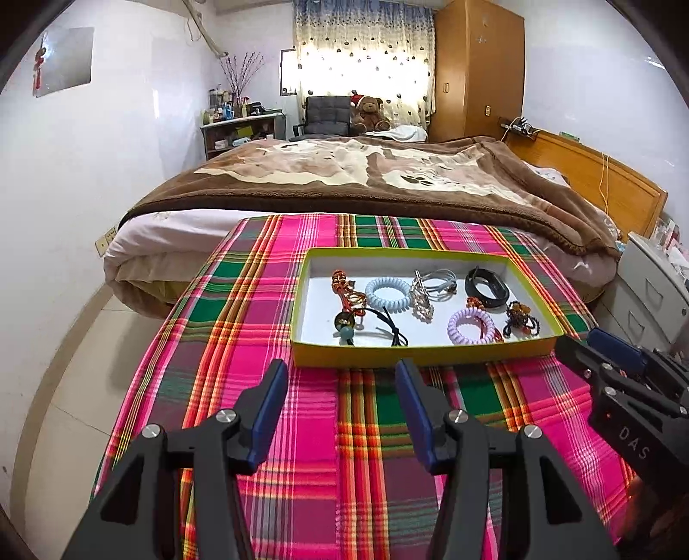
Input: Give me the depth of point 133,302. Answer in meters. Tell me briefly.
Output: From the viewpoint of this photo, point 133,302 is 0.65 meters away.
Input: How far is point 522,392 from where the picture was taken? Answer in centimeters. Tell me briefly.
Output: Point 522,392 lies at roughly 19 centimeters from the camera.
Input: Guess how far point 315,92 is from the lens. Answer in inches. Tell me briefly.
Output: In this image, the depth of point 315,92 is roughly 80 inches.
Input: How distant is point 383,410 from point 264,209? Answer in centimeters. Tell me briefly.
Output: The distance from point 264,209 to point 383,410 is 53 centimeters.
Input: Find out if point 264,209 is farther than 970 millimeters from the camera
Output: no
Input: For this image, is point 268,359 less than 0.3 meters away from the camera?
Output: yes
